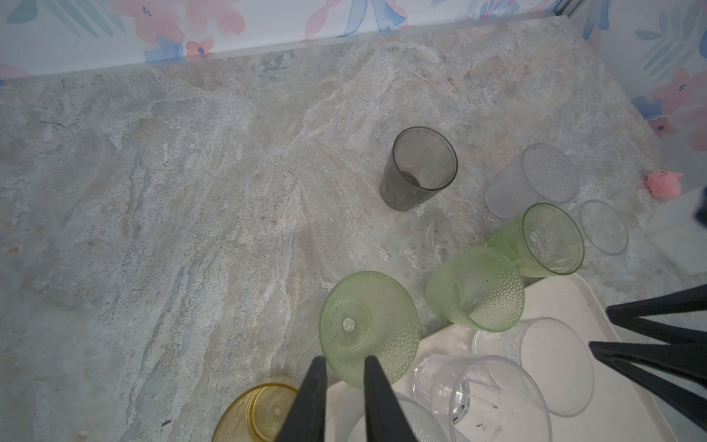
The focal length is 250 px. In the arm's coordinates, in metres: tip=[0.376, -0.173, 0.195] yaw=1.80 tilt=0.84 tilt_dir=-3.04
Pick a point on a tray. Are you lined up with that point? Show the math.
Tray: pixel (622, 416)
Going straight down, the gripper lands at: (328, 349)
Offset right in the picture ≈ 0.359 m
Offset up in the picture ≈ -0.081 m
Picture right, in the arm's axes = (cos(yaw), sin(yaw)) = (cos(1.80), sin(1.80)) = (-0.227, 0.974)
Picture up, in the arm's axes = (-sin(yaw), cos(yaw)) = (-0.974, -0.227)
Move = offset right * picture right + offset up * picture up = 0.359 * (-0.227, 0.974) + (-0.081) * (-0.974, -0.227) = (-0.003, 0.368) m
New position = tip + move = (0.376, -0.173) + (-0.003, 0.368) = (0.373, 0.195) m
Distance to move = sqrt((-0.003)^2 + 0.368^2) = 0.368 m
Lined up (within 0.02 m)? 0.368 >= 0.02, so no
